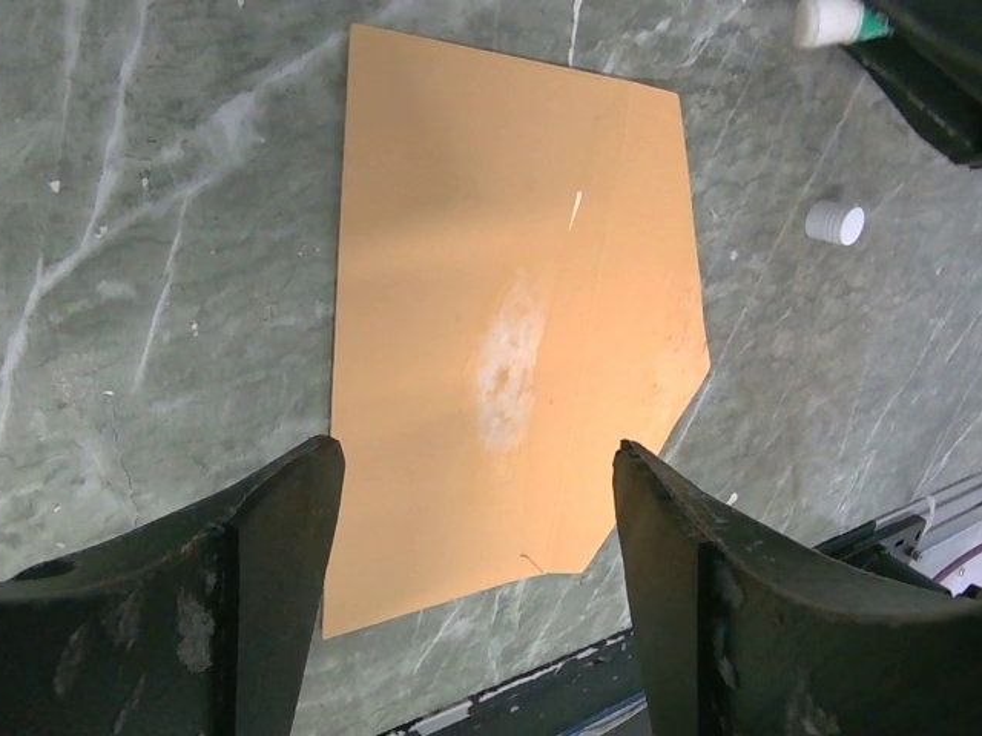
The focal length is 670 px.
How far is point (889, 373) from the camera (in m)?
0.464
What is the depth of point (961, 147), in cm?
25.3
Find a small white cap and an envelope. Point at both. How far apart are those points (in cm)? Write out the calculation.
Small white cap: pixel (837, 221), depth ≈ 33.0 cm
Envelope: pixel (520, 348), depth ≈ 26.2 cm
Difference across the image ≈ 17.4 cm
Depth difference = 33.0 - 26.2 = 6.8 cm
Total distance = √(difference across the image² + depth difference²) = √(17.4² + 6.8²) = 18.7 cm
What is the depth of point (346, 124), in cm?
19.6
